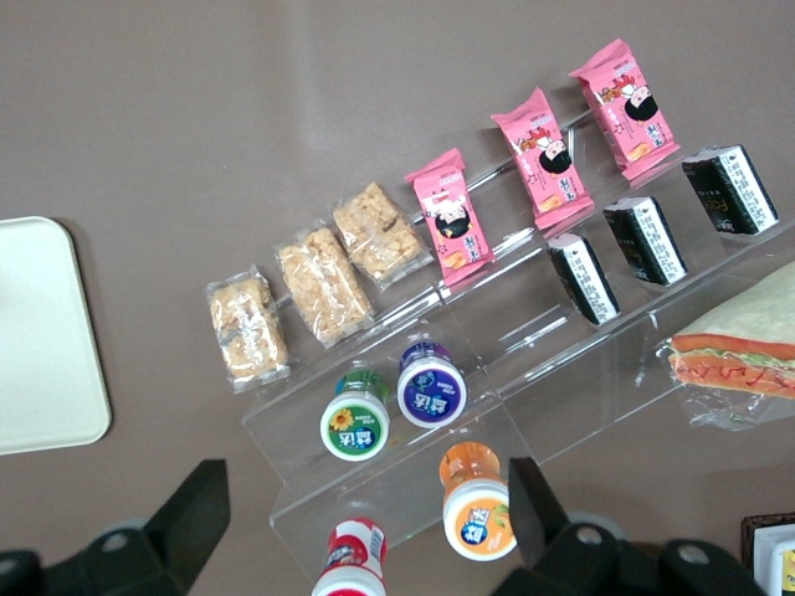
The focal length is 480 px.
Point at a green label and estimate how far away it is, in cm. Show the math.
Pixel: (357, 424)
Opposite edges: (328, 430), (381, 430)
Size in the image = 381 − 328 = 53 px
Real size ≈ 4.3 cm
Depth = focal length × real size ÷ size in the image = 480 × 4.3 ÷ 53 = 38.9 cm
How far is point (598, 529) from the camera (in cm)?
9.6
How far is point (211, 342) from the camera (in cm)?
55.1
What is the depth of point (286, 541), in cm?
42.6
